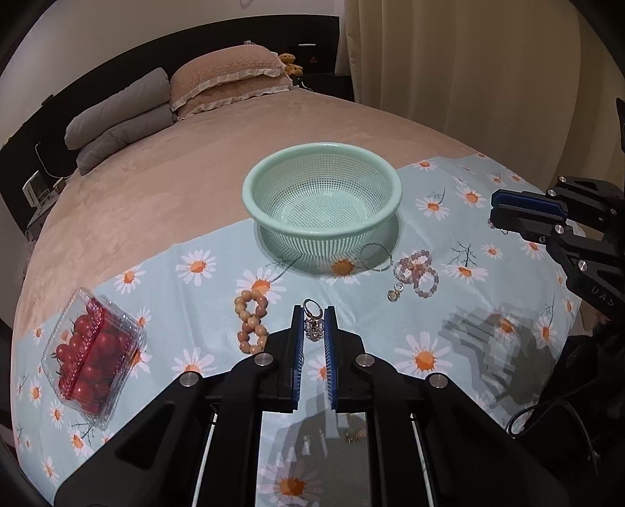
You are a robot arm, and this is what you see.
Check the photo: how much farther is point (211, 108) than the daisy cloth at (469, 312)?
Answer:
794 mm.
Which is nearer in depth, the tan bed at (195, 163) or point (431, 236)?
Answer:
Point (431, 236).
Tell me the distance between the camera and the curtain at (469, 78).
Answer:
730 mm.
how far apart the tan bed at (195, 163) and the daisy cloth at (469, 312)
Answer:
646 mm.
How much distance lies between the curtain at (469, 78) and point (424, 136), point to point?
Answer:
646 mm.
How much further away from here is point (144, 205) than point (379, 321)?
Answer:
174 mm.
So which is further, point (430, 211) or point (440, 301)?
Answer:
Point (430, 211).
